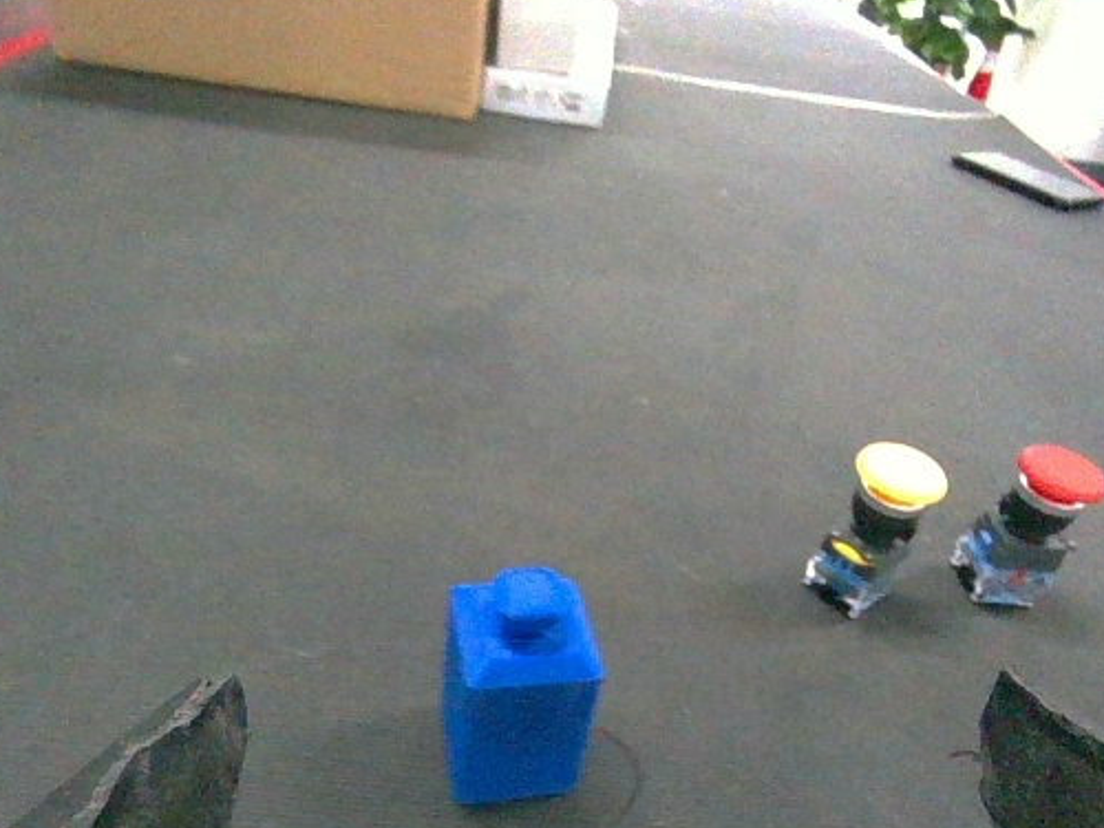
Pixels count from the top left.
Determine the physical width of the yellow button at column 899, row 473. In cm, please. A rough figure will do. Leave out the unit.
4

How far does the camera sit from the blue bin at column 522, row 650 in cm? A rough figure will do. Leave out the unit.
29

